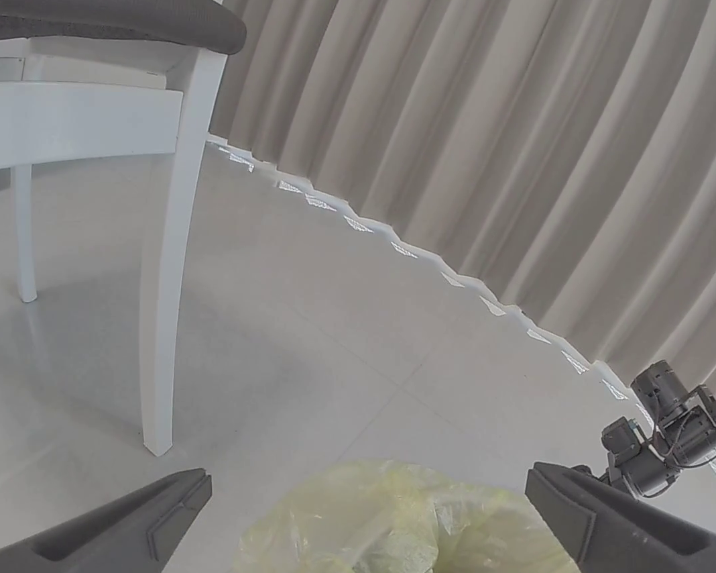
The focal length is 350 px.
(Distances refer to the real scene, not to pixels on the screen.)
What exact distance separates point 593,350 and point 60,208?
1680mm

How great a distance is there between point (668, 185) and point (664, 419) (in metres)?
0.967

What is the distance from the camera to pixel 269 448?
44.3 cm

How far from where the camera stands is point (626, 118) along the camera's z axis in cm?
88.5

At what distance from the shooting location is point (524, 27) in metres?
0.970

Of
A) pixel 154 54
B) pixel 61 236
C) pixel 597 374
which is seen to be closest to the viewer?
pixel 154 54

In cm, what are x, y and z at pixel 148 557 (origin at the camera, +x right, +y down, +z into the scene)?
(-4.8, 6.1, 5.8)

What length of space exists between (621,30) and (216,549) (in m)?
1.584

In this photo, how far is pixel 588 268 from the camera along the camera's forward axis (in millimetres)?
1032

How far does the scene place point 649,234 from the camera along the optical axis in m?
0.920

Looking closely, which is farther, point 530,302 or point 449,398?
point 530,302

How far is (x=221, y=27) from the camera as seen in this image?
0.160 metres

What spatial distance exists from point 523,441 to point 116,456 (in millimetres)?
714

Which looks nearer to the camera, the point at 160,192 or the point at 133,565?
the point at 133,565

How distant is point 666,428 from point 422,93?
4.127ft

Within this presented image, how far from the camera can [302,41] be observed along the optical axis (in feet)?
4.500

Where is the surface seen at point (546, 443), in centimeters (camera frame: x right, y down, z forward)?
(41.1, 33.9, 65.8)

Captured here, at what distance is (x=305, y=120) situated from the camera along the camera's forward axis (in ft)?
4.806

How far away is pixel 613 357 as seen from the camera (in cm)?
108.1

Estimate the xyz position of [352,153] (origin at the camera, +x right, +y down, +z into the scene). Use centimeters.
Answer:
(-2.4, -56.2, 143.5)

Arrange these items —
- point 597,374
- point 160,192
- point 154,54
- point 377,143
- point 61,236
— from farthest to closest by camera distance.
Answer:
point 377,143 → point 597,374 → point 61,236 → point 160,192 → point 154,54

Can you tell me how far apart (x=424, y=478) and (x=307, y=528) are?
8.2 cm

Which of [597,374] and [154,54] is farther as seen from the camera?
[597,374]
